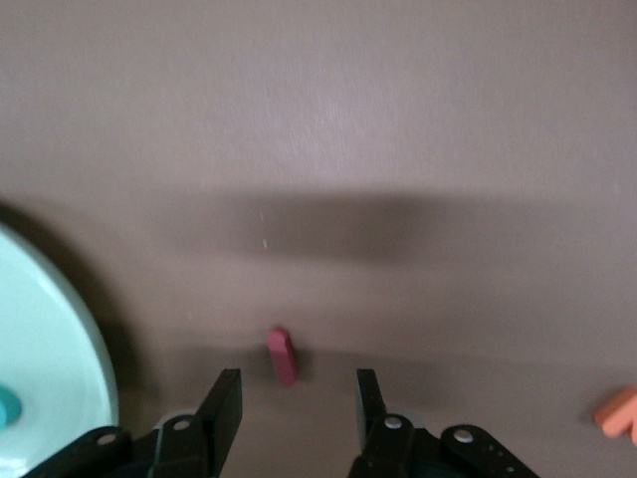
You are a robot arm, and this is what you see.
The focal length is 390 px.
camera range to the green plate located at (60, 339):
0.181 metres
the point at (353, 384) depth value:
0.186 metres
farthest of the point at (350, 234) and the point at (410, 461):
The point at (350, 234)
